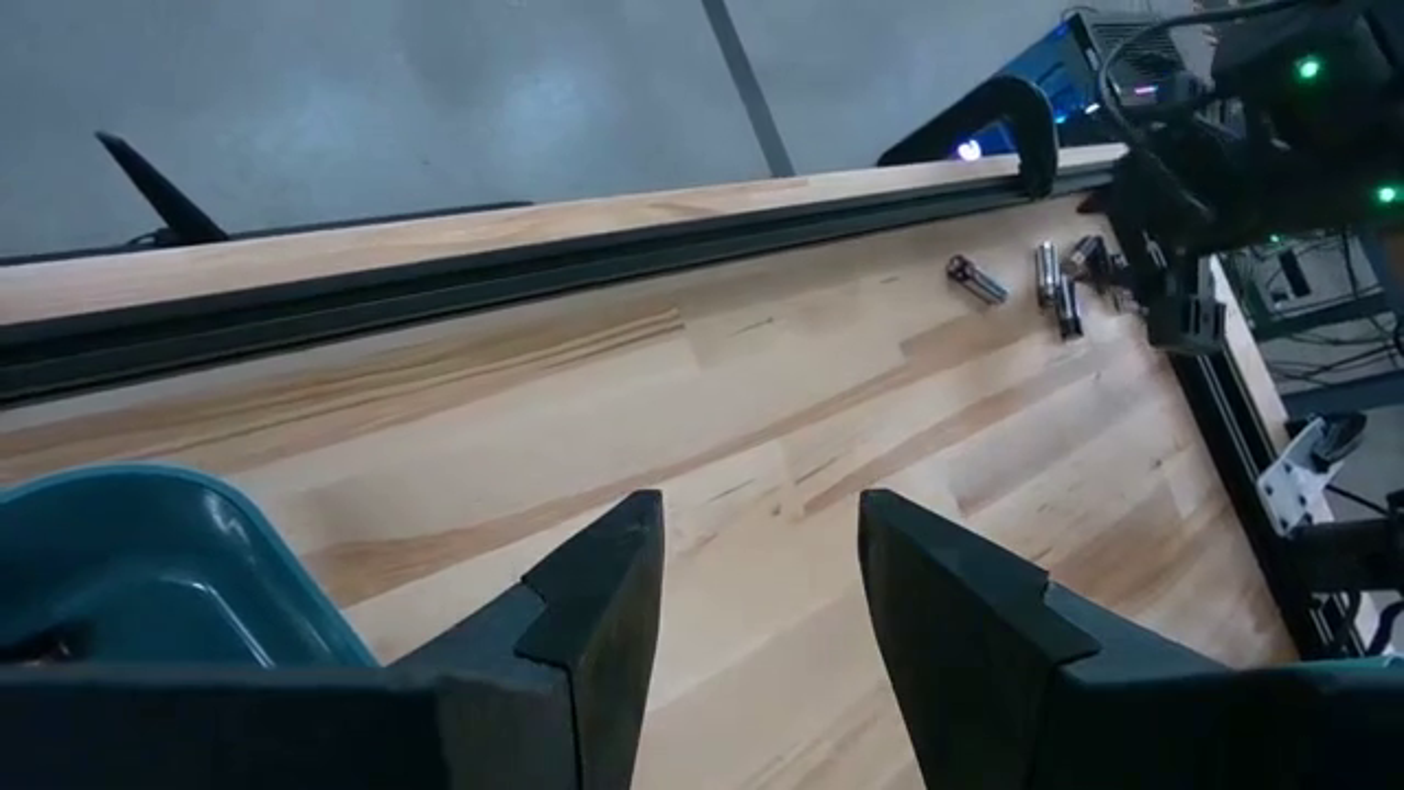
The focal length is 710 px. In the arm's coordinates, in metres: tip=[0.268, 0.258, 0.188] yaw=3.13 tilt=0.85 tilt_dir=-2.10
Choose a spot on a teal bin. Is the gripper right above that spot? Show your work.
Teal bin: at (154, 573)
Where the gripper would land: (480, 609)
Offset right in the image ≈ -0.104 m
Offset up in the image ≈ 0.006 m
Image right, in the arm's axes = (cos(yaw), sin(yaw)) = (cos(3.13), sin(3.13)) = (-1.000, 0.012)
Image up, in the arm's axes = (-sin(yaw), cos(yaw)) = (-0.012, -1.000)
Move = offset right × image right + offset up × image up = -0.104 × (-1.000, 0.012) + 0.006 × (-0.012, -1.000) = (0.104, -0.007) m
Target = tip + move = (0.268, 0.258) + (0.104, -0.007) = (0.372, 0.251) m
Length of the move = √(0.104² + (-0.007)²) = 0.104 m
Lined up (within 0.02 m)? 0.104 ≥ 0.02, so no
